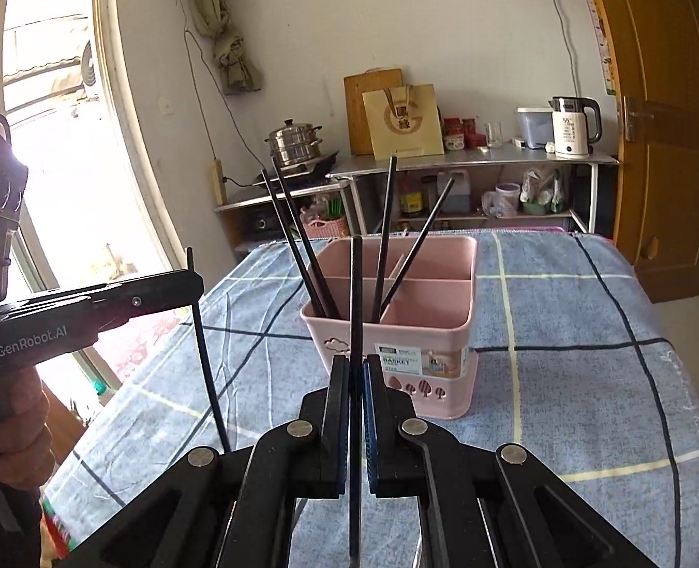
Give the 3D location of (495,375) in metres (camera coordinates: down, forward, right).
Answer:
(0.094, 0.294, 0.150)

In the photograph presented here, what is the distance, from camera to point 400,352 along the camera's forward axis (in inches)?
9.82

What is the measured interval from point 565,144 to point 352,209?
3.022 feet

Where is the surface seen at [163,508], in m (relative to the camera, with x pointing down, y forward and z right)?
(0.051, 0.049, -0.042)

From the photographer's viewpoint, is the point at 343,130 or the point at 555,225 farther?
the point at 343,130

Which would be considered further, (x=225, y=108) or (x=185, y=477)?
(x=225, y=108)

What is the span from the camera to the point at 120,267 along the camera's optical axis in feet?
10.836

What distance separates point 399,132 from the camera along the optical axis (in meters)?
1.252

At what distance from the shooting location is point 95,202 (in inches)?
104.03

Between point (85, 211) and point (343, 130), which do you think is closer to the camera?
point (343, 130)

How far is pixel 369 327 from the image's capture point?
247 millimetres

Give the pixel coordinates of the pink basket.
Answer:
[405,320]

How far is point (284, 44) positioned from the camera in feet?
4.511

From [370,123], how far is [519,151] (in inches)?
25.59

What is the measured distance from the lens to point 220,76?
55.34 inches

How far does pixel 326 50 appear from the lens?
135.1 centimetres

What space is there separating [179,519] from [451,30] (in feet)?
5.712

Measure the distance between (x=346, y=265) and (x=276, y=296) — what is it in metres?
0.241
